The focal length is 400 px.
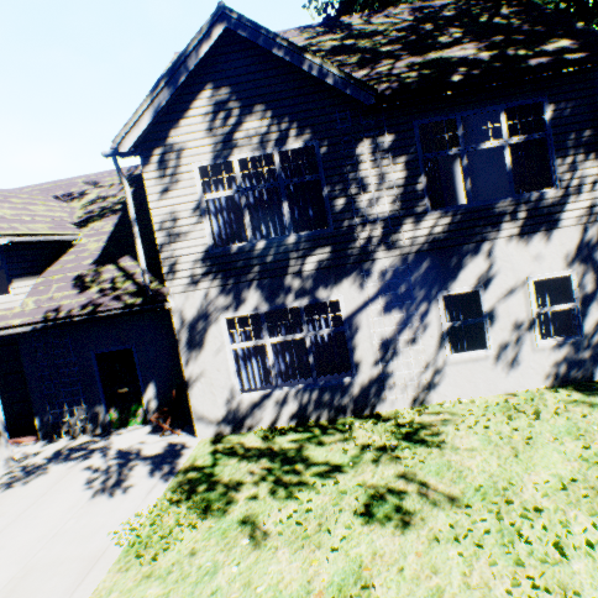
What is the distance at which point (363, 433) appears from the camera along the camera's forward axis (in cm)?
860

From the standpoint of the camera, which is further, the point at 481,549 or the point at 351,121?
the point at 351,121

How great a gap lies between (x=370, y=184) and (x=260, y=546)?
6.86 m

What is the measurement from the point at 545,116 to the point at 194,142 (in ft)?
25.3

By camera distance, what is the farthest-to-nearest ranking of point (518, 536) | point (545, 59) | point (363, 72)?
point (363, 72), point (545, 59), point (518, 536)

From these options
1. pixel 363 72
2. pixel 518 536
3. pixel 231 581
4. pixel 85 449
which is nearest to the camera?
pixel 518 536

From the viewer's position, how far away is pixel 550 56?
750 cm

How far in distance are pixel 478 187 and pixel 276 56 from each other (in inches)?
423

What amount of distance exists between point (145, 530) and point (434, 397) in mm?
6164

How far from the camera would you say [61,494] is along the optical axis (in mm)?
8844

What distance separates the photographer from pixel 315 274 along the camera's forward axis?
898 cm

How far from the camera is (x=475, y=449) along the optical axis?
7.19 meters

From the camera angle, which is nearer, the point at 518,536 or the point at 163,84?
the point at 518,536

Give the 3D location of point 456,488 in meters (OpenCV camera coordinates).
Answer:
(2.49, 2.94, 6.33)

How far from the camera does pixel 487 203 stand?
27.0 ft

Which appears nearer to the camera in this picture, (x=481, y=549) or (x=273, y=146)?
(x=481, y=549)

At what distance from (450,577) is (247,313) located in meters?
6.11

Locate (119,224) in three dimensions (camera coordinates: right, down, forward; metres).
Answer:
(-5.19, -2.24, 11.81)

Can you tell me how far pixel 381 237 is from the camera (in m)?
8.62

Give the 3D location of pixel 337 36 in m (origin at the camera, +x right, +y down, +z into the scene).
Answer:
(1.19, -8.01, 11.25)

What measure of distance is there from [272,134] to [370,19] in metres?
6.97

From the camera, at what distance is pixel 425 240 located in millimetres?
8537

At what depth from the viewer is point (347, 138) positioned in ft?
27.4
